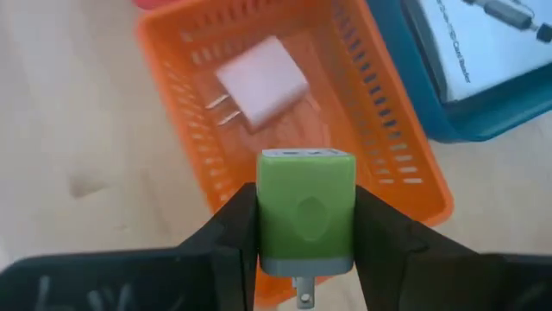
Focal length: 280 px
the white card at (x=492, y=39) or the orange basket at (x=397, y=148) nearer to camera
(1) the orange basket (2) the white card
(1) the orange basket
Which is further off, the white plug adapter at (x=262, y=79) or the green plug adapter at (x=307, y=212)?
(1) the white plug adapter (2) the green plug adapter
(1) the white plug adapter
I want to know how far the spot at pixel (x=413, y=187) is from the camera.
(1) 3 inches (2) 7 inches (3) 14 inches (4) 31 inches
(2) 7 inches
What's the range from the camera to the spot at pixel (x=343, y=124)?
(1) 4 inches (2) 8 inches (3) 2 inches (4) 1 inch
(2) 8 inches
